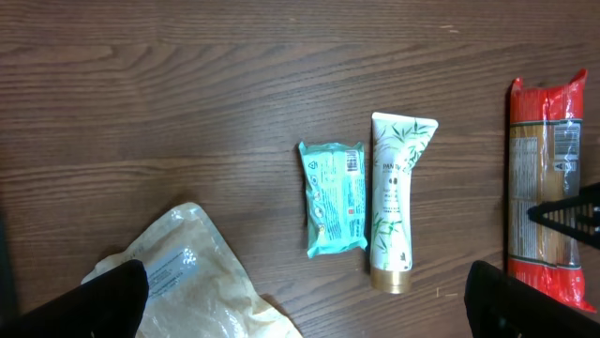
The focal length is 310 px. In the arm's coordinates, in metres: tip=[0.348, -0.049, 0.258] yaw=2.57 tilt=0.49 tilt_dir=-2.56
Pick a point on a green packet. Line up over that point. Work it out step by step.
Green packet: at (332, 160)
Spot straight below the gripper: (252, 195)
Offset right in the picture ≈ 0.088 m
Offset up in the picture ≈ 0.042 m
Picture right, in the arm's axes = (cos(yaw), sin(yaw)) = (cos(2.57), sin(2.57)) = (-0.841, 0.541)
Picture up, in the arm's axes = (-sin(yaw), cos(yaw)) = (-0.541, -0.841)
Move = offset right * picture right + offset up * picture up = 0.088 * (-0.841, 0.541) + 0.042 * (-0.541, -0.841) = (-0.097, 0.012) m
Goal = tip + move = (0.348, -0.049) + (-0.097, 0.012) = (0.251, -0.037) m
Length of the move = sqrt((-0.097)^2 + 0.012^2) = 0.098 m
Lined up already (within 0.02 m)? 0.098 >= 0.02, so no
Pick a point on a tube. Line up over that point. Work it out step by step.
Tube: at (403, 132)
Spot straight below the gripper: (252, 195)
Offset right in the picture ≈ 0.174 m
Offset up in the picture ≈ 0.075 m
Picture right, in the arm's axes = (cos(yaw), sin(yaw)) = (cos(2.57), sin(2.57)) = (-0.841, 0.541)
Picture up, in the arm's axes = (-sin(yaw), cos(yaw)) = (-0.541, -0.841)
Move = offset right * picture right + offset up * picture up = 0.174 * (-0.841, 0.541) + 0.075 * (-0.541, -0.841) = (-0.187, 0.031) m
Goal = tip + move = (0.348, -0.049) + (-0.187, 0.031) = (0.161, -0.018) m
Length of the move = sqrt((-0.187)^2 + 0.031^2) = 0.190 m
Lined up already (within 0.02 m)? 0.190 >= 0.02, so no
